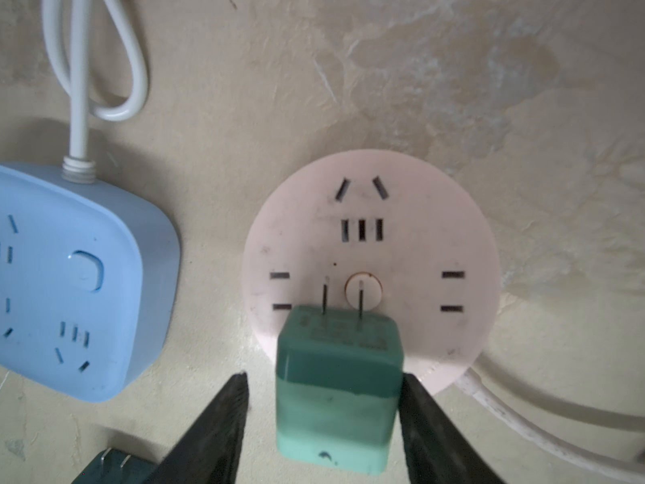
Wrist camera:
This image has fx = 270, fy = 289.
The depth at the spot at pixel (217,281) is 0.15 m.
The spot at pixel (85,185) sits 0.12 m from the camera.
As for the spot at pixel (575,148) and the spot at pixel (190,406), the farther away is the spot at pixel (190,406).
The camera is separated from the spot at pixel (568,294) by 0.12 m.
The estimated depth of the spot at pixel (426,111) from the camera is 0.12 m.
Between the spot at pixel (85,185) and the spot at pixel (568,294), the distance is 0.23 m.
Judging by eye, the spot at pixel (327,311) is 0.11 m from the camera.
